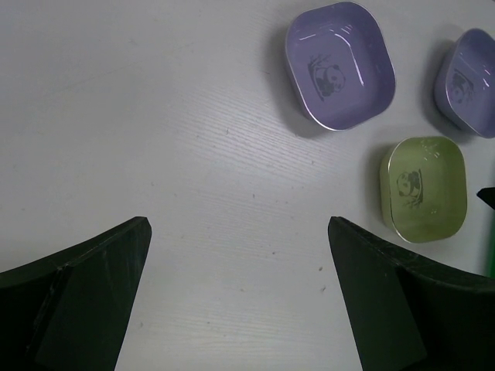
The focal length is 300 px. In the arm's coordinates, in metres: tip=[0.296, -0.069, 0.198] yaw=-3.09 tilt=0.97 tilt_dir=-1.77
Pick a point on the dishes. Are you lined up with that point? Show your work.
Dishes: at (339, 64)
Where the gripper would land if lowered vertically: (184, 211)
Gap right in the image ≈ 0.197 m
Gap up in the image ≈ 0.186 m
Image right, in the arm's axes = (cos(yaw), sin(yaw)) = (cos(-3.09), sin(-3.09)) = (-0.999, -0.052)
Image up, in the arm's axes = (-sin(yaw), cos(yaw)) = (0.052, -0.999)
Move = gap right × image right + gap up × image up = 0.197 × (-0.999, -0.052) + 0.186 × (0.052, -0.999) = (-0.187, -0.196) m
Goal = tip + move = (0.296, -0.069) + (-0.187, -0.196) = (0.109, -0.265) m
Distance to move = √((-0.187)² + (-0.196)²) = 0.271 m
Lined up (within 0.02 m)? 0.271 ≥ 0.02, so no
